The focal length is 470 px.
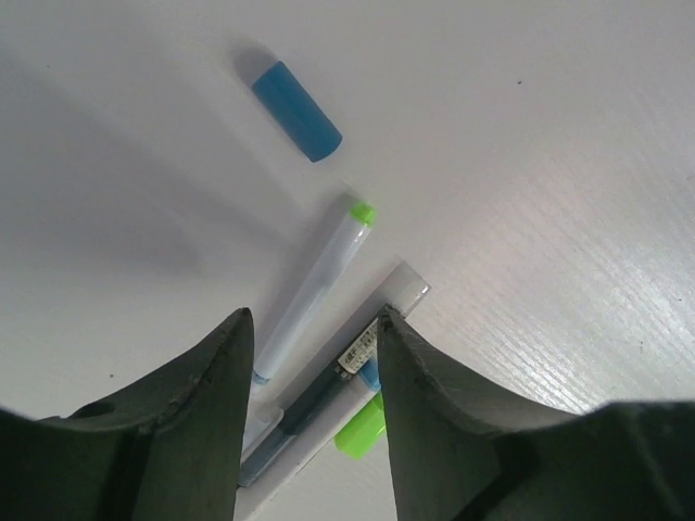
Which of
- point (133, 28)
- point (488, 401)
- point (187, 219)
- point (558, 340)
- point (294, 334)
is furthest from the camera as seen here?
point (558, 340)

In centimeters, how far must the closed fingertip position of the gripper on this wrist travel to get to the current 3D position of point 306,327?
2.7

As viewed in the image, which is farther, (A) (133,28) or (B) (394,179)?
(B) (394,179)

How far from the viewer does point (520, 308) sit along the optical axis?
190mm

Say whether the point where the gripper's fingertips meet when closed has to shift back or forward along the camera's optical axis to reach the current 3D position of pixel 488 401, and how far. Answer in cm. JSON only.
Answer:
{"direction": "back", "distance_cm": 7.2}

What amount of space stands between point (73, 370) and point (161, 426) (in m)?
0.12

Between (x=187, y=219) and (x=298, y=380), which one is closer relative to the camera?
(x=187, y=219)

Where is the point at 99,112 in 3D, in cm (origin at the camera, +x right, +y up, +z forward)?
(-7.4, 4.4, 13.4)

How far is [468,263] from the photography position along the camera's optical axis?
0.18 m

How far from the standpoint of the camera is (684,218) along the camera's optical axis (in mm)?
190

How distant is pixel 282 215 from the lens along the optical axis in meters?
0.16

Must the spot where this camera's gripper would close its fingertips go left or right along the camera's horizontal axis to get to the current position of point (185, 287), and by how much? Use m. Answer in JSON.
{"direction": "left", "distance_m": 0.046}

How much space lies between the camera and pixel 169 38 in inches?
5.18

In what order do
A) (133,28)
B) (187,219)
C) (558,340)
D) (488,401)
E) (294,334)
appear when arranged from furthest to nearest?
(558,340) > (294,334) > (187,219) > (133,28) > (488,401)

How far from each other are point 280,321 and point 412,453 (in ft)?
0.29

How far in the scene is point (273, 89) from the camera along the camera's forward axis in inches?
5.41

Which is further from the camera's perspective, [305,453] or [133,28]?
[305,453]

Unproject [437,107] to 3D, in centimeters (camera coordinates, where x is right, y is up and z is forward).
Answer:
(2.9, 5.0, 15.5)

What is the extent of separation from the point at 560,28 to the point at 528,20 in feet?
0.04

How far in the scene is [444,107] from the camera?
0.509ft

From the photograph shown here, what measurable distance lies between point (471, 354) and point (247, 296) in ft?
0.31

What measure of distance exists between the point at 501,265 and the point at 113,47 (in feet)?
0.49

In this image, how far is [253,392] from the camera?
179 mm

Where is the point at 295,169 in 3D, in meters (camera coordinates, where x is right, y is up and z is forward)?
(-0.017, 0.030, 0.152)

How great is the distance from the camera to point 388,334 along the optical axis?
0.405ft

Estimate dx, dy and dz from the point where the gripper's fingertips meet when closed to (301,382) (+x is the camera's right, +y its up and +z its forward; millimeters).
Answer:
(-8, -30, 33)

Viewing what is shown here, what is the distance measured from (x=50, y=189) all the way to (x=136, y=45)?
5.2cm
